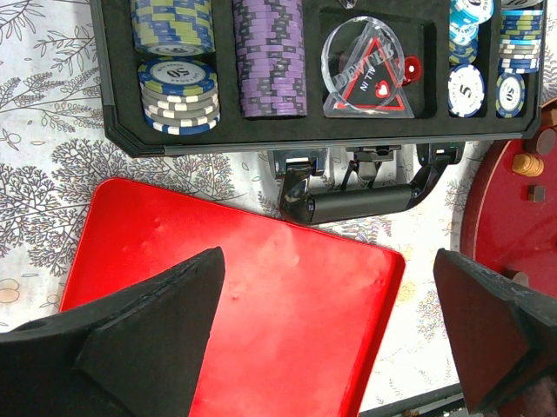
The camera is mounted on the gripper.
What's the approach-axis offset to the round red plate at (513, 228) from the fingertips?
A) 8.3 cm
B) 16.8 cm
B

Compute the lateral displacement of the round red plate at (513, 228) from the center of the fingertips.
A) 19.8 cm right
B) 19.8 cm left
A

